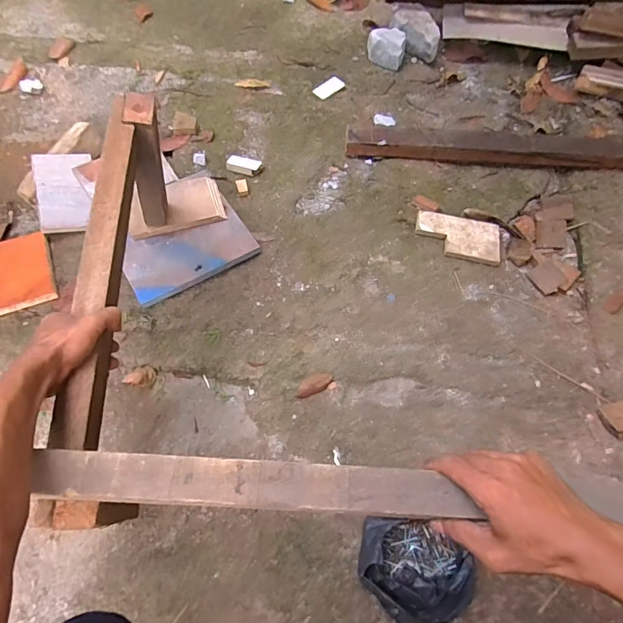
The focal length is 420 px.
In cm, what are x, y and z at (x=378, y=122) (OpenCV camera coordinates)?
(16.1, -45.6, 102.2)

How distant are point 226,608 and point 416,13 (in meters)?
1.38

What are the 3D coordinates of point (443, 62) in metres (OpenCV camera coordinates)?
(0.360, -0.678, 1.152)

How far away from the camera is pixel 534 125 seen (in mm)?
1032

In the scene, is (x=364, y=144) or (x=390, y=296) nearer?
(x=390, y=296)

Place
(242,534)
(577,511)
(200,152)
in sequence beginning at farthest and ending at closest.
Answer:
(200,152)
(242,534)
(577,511)

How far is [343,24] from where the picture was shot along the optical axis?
47.41 inches

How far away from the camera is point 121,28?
3.822ft

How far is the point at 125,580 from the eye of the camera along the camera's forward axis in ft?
1.97

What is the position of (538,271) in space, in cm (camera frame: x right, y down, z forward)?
(47.2, -8.4, 88.0)

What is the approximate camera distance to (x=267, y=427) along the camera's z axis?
2.339 ft

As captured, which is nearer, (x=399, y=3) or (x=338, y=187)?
(x=338, y=187)

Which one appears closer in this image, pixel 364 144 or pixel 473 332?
pixel 473 332

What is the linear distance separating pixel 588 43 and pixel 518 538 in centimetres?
119.9

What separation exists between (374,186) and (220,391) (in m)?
0.56

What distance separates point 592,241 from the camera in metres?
0.90

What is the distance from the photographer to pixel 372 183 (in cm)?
95.9

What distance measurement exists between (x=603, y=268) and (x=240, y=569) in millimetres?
863

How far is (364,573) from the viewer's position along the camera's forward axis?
57.2 centimetres

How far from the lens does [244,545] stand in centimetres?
63.0

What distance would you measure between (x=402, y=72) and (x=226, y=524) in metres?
1.13

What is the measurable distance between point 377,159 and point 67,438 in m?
0.84

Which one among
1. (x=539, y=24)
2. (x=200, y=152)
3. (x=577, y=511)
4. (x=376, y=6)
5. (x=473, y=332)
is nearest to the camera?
(x=577, y=511)
